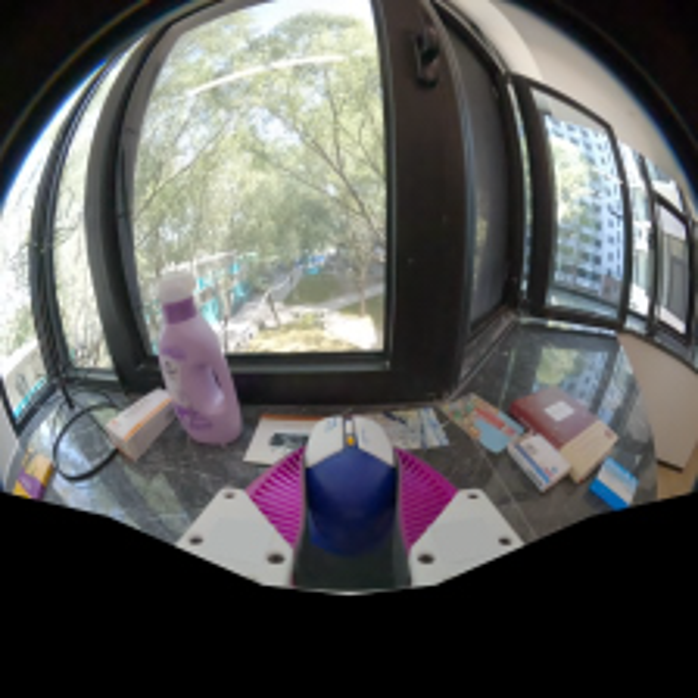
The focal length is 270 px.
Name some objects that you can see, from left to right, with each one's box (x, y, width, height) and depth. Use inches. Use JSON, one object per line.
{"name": "beige box", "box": [106, 390, 68, 71], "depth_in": 13.2}
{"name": "purple detergent bottle", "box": [159, 271, 84, 175], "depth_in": 13.4}
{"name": "colorful card", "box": [243, 414, 78, 50], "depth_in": 16.3}
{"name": "colorful card", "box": [365, 408, 84, 41], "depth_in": 17.1}
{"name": "colorful card", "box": [442, 393, 82, 59], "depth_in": 17.3}
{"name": "white box", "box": [508, 433, 62, 59], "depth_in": 12.1}
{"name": "dark red box", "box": [508, 386, 90, 63], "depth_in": 14.9}

